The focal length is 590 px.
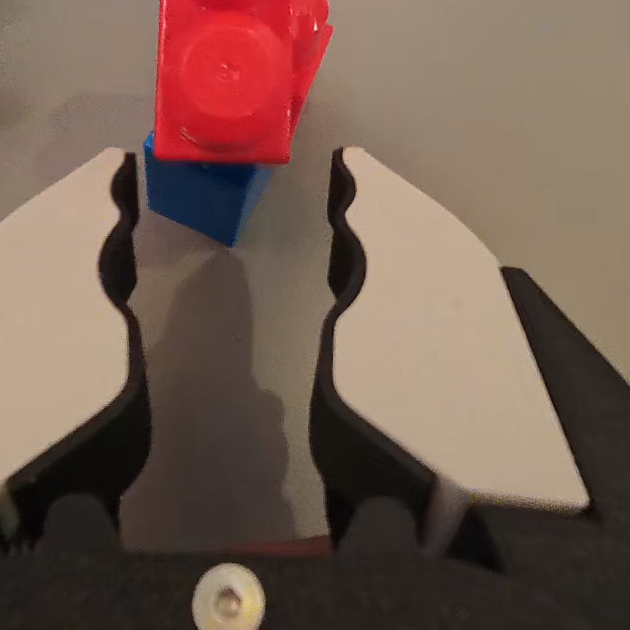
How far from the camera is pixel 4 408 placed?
69 mm

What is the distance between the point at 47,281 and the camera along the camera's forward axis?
84 mm

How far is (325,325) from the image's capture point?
0.182 metres

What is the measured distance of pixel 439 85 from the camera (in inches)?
8.68

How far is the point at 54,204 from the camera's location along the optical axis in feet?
0.322

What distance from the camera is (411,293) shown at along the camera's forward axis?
0.297 feet

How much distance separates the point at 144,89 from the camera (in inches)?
7.61
